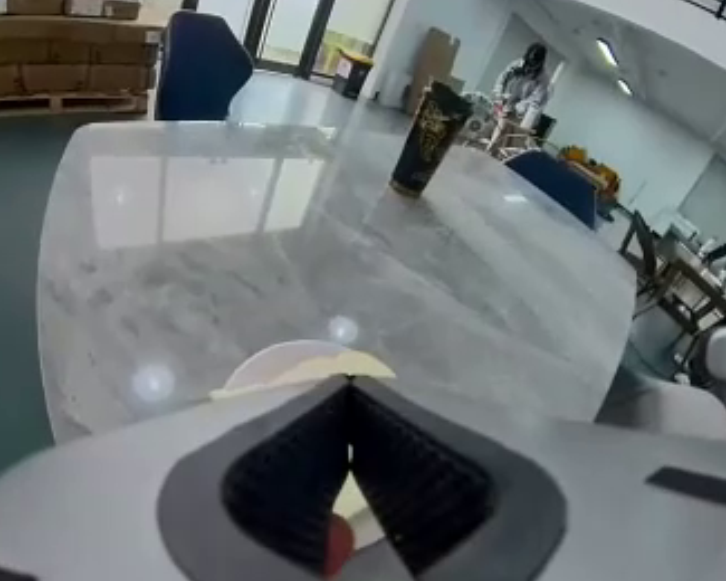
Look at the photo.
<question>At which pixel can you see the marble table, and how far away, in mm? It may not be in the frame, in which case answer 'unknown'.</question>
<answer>(295, 229), 392mm</answer>
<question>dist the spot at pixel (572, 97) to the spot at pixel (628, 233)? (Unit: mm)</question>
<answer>5630mm</answer>
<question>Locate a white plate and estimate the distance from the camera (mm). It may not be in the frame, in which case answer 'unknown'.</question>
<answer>(262, 363), 258mm</answer>
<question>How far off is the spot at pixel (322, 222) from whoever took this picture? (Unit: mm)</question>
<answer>422mm</answer>
